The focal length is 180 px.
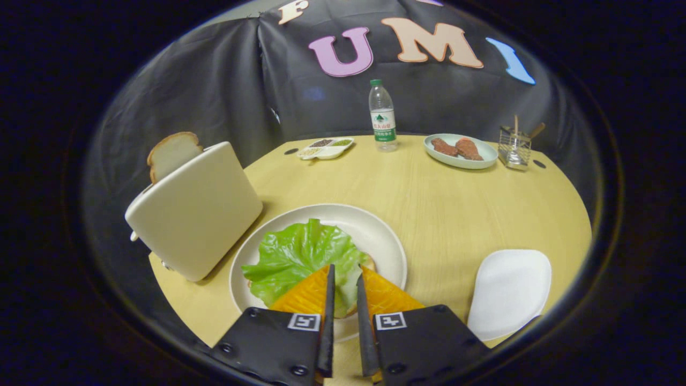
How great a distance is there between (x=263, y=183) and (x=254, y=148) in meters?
0.480

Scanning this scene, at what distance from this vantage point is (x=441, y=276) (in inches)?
6.34

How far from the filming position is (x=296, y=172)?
0.468 m

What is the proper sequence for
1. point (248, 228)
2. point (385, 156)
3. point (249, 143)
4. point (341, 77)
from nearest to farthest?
point (248, 228) < point (385, 156) < point (341, 77) < point (249, 143)

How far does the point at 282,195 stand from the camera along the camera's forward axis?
37.2 cm

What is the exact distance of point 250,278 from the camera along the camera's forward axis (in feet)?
0.467

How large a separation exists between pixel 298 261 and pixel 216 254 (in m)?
0.178

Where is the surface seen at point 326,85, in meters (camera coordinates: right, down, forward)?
(-0.104, -0.627, 0.666)

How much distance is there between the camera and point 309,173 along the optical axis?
0.441 metres

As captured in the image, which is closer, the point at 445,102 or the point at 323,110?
the point at 445,102

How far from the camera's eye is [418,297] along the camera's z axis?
14.8 centimetres

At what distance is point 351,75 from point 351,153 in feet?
1.590

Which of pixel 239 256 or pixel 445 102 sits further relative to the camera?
pixel 445 102

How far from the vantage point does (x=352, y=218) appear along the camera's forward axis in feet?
0.782

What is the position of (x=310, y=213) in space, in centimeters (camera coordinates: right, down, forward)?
(-5.6, 2.3, 25.5)

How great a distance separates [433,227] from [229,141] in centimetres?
89.2

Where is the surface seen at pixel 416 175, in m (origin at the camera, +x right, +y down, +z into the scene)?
(0.145, -0.060, 0.354)

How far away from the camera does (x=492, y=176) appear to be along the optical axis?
0.983 feet

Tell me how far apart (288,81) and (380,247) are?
3.255 ft

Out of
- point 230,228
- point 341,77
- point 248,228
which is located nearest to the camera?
point 230,228

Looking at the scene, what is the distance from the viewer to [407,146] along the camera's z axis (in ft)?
1.653

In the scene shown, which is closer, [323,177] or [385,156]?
[323,177]

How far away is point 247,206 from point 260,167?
35.4 centimetres
